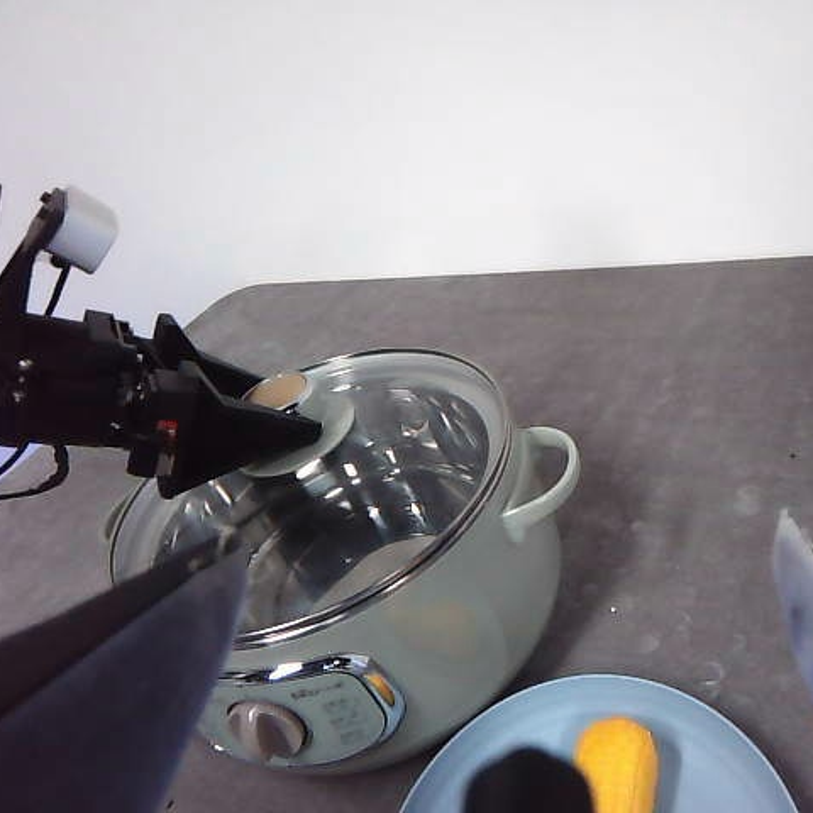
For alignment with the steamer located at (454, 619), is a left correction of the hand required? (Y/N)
Y
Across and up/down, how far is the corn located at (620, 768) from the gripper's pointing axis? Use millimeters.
Move the gripper 50 mm right and 218 mm down.
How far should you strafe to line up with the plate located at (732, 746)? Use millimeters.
Maybe 107 mm right.
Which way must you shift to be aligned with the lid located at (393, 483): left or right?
I'm going with left.
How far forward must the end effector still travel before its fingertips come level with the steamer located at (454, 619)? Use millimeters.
About 206 mm.
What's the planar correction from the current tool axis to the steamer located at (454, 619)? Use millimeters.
Move 31 mm left and 169 mm down.
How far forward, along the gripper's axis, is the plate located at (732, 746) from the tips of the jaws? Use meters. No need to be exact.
About 0.18 m, forward only.
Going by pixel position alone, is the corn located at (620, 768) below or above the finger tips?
The corn located at (620, 768) appears below the finger tips in the image.
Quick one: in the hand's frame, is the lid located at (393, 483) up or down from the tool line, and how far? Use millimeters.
The gripper's vertical error to the lid located at (393, 483), expressed in its own frame, is 174 mm down.
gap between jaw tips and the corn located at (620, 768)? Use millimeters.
Around 275 mm, I'd say.
